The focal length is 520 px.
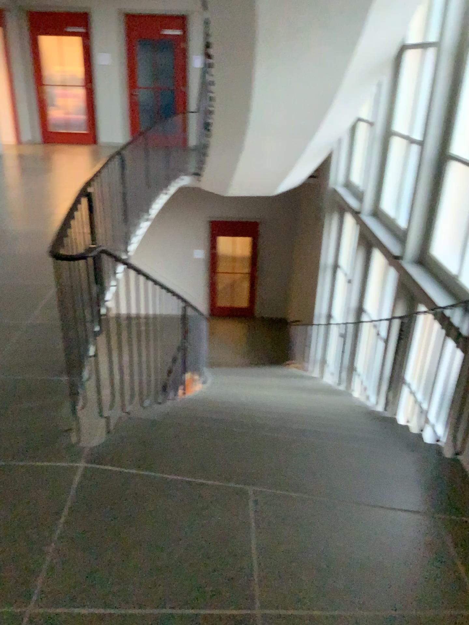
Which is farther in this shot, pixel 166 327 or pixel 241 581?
pixel 166 327

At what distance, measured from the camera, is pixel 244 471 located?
2242 mm

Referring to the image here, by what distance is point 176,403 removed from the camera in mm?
3137

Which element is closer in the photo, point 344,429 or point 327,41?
point 344,429

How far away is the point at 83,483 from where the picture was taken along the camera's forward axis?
84.5 inches

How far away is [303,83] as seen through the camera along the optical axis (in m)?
4.58

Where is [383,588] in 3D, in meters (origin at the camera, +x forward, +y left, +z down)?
(1.75, -0.50, 0.95)

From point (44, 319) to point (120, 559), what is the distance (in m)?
2.08

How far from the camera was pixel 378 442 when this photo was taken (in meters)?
2.63

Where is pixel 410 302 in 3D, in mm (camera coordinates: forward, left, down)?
(4738, -1604, -27)

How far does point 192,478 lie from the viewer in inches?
86.3

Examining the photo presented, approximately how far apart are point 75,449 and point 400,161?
12.8 ft

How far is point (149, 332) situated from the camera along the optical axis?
302 centimetres

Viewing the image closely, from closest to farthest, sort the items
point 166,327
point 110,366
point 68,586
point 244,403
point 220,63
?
1. point 68,586
2. point 110,366
3. point 166,327
4. point 244,403
5. point 220,63

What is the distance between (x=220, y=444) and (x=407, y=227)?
3.07m

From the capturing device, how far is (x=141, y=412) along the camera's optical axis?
9.01 feet

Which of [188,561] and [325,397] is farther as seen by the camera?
[325,397]

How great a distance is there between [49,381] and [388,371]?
9.71ft

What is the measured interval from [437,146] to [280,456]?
10.4 ft

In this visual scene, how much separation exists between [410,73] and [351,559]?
4076 mm

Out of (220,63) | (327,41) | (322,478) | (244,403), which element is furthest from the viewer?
(220,63)

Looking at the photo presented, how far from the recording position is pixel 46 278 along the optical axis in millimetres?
4234

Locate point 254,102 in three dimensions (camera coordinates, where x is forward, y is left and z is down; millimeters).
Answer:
(4914, -193, -1911)
